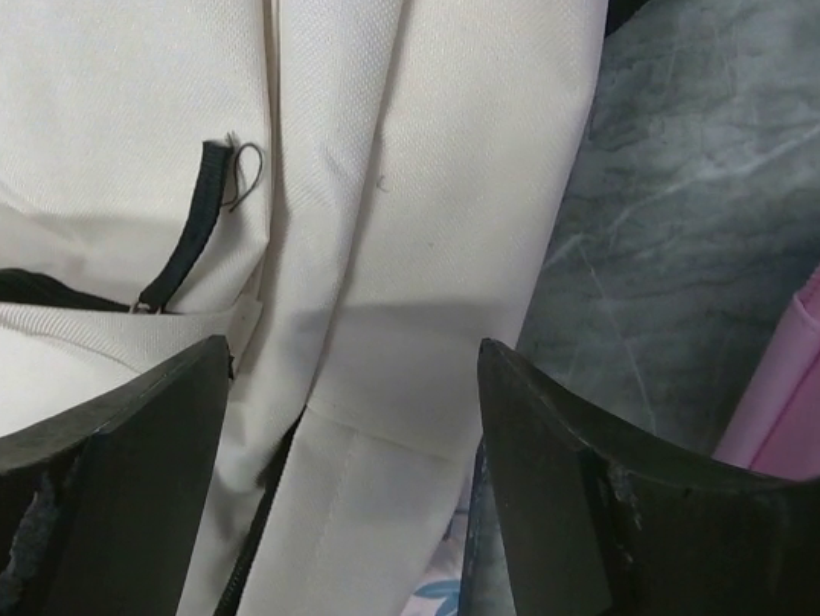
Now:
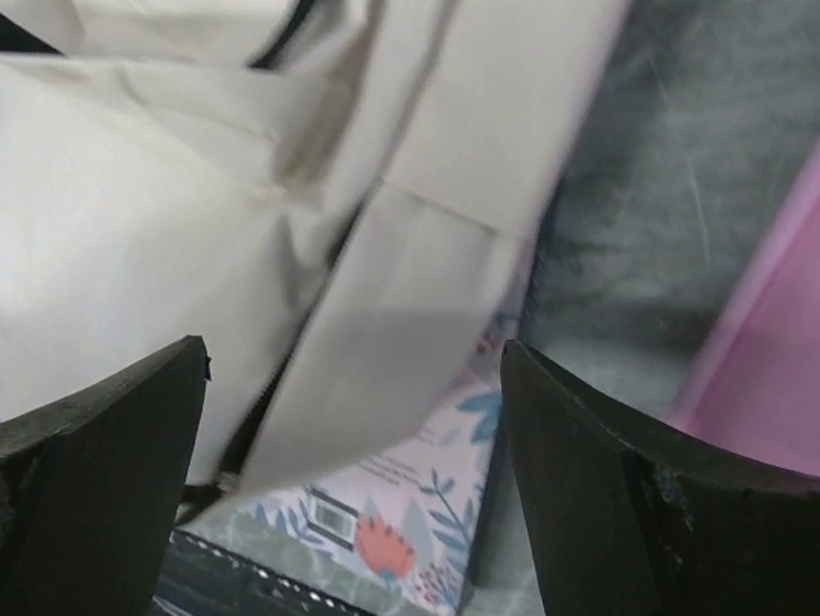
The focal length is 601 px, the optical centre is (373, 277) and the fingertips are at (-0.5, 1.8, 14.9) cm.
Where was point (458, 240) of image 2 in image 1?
[396, 468]
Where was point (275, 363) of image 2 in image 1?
[221, 593]
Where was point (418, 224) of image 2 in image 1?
[353, 457]
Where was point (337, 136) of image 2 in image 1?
[252, 351]
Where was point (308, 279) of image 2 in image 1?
[241, 503]
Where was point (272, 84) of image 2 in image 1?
[170, 325]
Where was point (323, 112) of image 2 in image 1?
[234, 336]
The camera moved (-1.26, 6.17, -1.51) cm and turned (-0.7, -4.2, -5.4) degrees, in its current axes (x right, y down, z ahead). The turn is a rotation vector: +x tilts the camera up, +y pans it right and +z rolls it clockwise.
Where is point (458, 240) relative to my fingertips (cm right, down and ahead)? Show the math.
Same point in image 1: (396, 468)
Lens distortion: small
With the camera's turn undone = (396, 468) rotated by (0.7, 4.2, 5.4) degrees = (422, 464)
Parallax in y = 464 - 240 = 224 px
Pixels from centre = 464 - 277 = 187 px
Depth = (focal length × move down - pixels from centre × move ahead) / parallax = (601 × 6.17 - 187 × (-1.51)) / 224 = (3708.17 - (-282.37)) / 224 = 3990.54 / 224 = 17.8 cm
Right of the camera = (x - centre x) × depth / focal length = (458 - 373) × 17.8 / 601 = 2.5 cm
Down from the camera = (y - centre y) × depth / focal length = (240 - 277) × 17.8 / 601 = -1.1 cm
From the fingertips = (right, down, depth) - fingertips = (2.5, -1.1, 17.8) - (-0.5, 1.8, 14.9) = (3.0, -2.9, 2.9) cm
Is that point where the fingertips would close? no
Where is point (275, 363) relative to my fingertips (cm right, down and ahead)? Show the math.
Same point in image 1: (221, 593)
Lens distortion: small
With the camera's turn undone = (221, 593) rotated by (0.7, 4.2, 5.4) degrees = (240, 565)
Parallax in y = 565 - 363 = 202 px
Pixels from centre = 565 - 277 = 288 px
Depth = (focal length × move down - pixels from centre × move ahead) / parallax = (601 × 6.17 - 288 × (-1.51)) / 202 = (3708.17 - (-434.88)) / 202 = 4143.05 / 202 = 20.5 cm
Right of the camera = (x - centre x) × depth / focal length = (275 - 373) × 20.5 / 601 = -3.3 cm
Down from the camera = (y - centre y) × depth / focal length = (363 - 277) × 20.5 / 601 = 2.9 cm
From the fingertips = (right, down, depth) - fingertips = (-3.3, 2.9, 20.5) - (-0.5, 1.8, 14.9) = (-2.8, 1.1, 5.6) cm
Is that point where the fingertips would close? no
